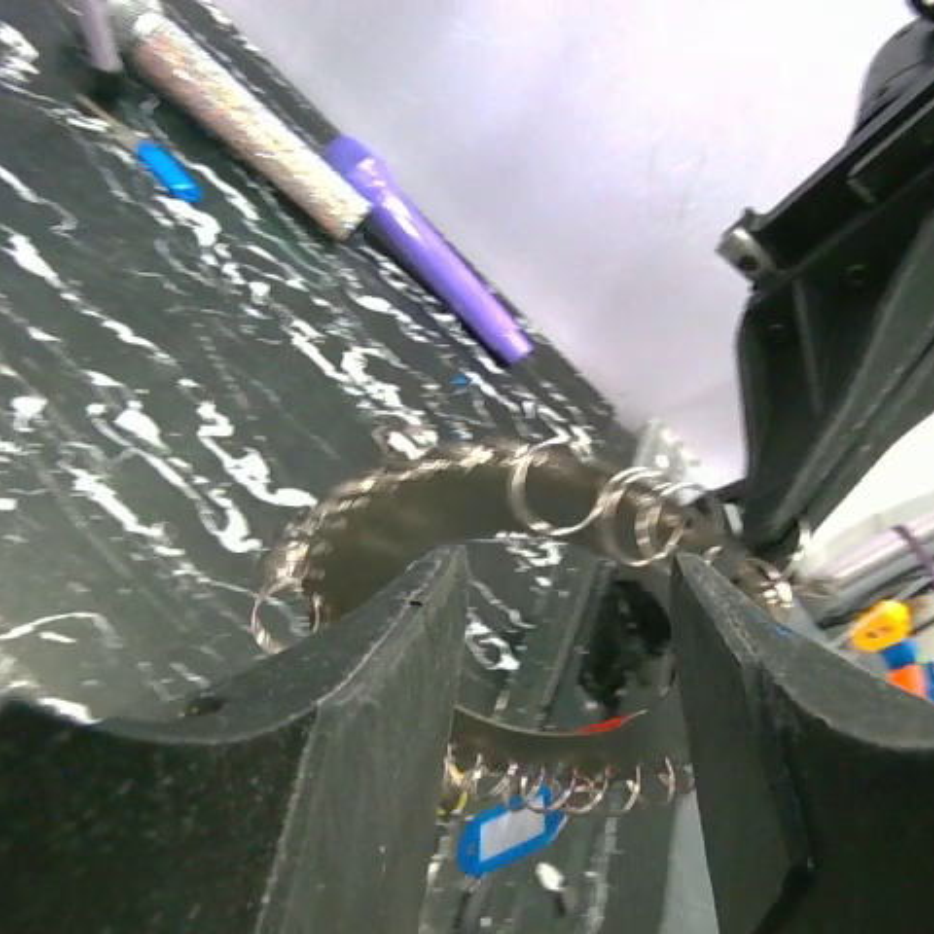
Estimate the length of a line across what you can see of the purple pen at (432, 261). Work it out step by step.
True size ≈ 23.3 cm
Opposite edges: (332, 142), (516, 361)
Apparent size = √((516 - 332)² + (361 - 142)²) = 286 px
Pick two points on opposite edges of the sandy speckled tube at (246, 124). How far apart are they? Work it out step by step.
True size ≈ 3.8 cm
Opposite edges: (230, 144), (263, 106)
Apparent size = √((263 - 230)² + (144 - 106)²) = 50 px
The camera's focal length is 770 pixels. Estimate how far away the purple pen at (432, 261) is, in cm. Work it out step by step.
Depth = focal length × true size / apparent size = 770 × 23.3 / 286 = 62.7 cm
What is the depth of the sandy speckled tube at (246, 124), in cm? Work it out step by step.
Depth = focal length × true size / apparent size = 770 × 3.8 / 50 = 58.5 cm
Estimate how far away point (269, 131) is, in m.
0.568
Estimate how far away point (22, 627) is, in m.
0.302
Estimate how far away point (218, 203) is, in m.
0.533
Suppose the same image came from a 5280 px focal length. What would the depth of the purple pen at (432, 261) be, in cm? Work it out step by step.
Depth = focal length × true size / apparent size = 5280 × 23.3 / 286 = 430.2 cm
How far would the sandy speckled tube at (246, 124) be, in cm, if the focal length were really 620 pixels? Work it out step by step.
Depth = focal length × true size / apparent size = 620 × 3.8 / 50 = 47.1 cm
